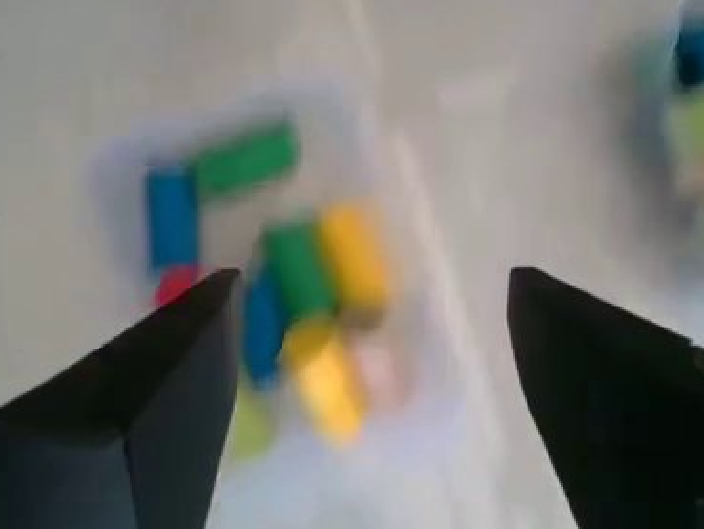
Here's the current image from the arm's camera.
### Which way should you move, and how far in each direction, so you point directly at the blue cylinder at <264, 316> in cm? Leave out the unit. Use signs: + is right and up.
-3.6, -12.1

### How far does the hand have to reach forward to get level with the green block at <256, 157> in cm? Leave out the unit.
24.7

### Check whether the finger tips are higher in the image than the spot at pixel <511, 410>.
yes

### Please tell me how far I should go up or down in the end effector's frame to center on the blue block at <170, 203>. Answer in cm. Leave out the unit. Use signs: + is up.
-6.7

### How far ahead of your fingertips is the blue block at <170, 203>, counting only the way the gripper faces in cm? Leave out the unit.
23.2

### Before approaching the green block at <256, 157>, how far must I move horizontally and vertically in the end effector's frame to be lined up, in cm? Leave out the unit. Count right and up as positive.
-4.2, -4.4

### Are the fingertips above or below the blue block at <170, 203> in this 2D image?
below

